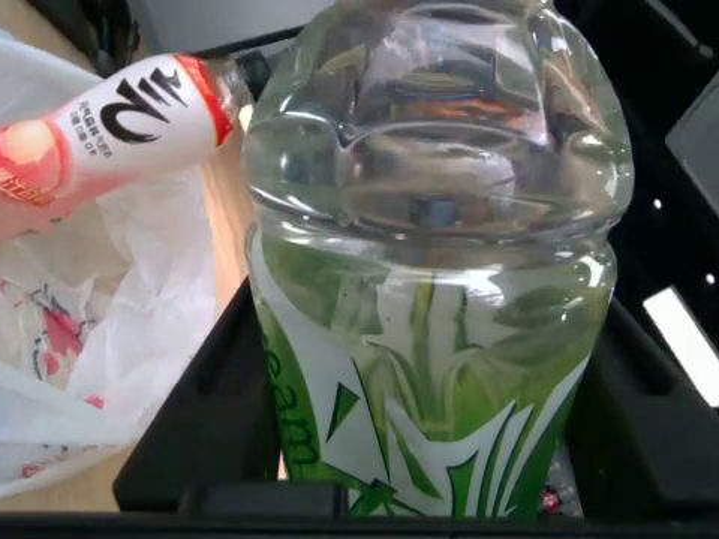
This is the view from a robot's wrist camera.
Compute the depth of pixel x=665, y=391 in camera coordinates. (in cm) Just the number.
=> 7.9
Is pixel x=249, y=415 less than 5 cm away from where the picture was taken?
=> no
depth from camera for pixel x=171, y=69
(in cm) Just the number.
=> 29.1
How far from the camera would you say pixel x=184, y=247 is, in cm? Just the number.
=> 44.0
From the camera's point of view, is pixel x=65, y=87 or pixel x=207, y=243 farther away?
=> pixel x=207, y=243
